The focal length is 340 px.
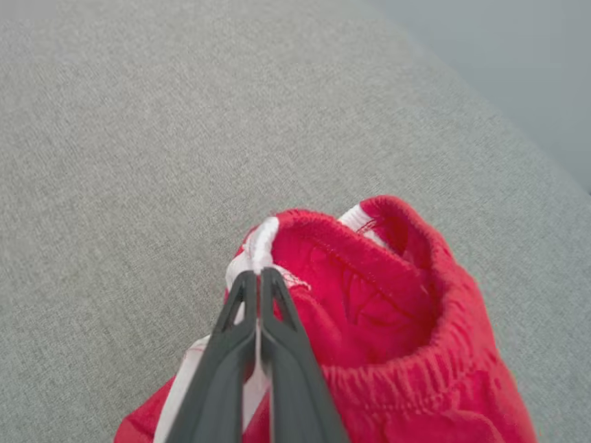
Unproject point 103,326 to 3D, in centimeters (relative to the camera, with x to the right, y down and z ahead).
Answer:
(-10.1, 5.5, 16.4)

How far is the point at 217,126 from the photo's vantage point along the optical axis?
0.23 m

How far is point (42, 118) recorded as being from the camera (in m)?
0.21

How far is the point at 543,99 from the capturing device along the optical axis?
507mm

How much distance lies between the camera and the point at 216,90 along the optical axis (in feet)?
0.79

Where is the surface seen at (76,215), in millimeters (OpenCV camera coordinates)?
(-128, -4, 185)

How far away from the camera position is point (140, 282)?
0.574 ft

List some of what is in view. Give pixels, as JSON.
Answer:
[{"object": "garment", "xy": [398, 338]}]

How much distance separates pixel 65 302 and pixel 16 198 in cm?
7.5

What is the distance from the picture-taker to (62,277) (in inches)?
6.72

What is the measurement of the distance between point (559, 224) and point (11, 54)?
41.0 cm

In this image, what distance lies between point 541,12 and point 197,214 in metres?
0.51

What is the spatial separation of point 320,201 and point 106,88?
6.53 inches

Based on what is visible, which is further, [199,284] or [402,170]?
[402,170]

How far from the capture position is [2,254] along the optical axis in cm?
17.2

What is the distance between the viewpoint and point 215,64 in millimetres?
251

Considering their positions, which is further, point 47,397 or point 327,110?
point 327,110

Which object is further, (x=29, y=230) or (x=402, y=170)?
(x=402, y=170)
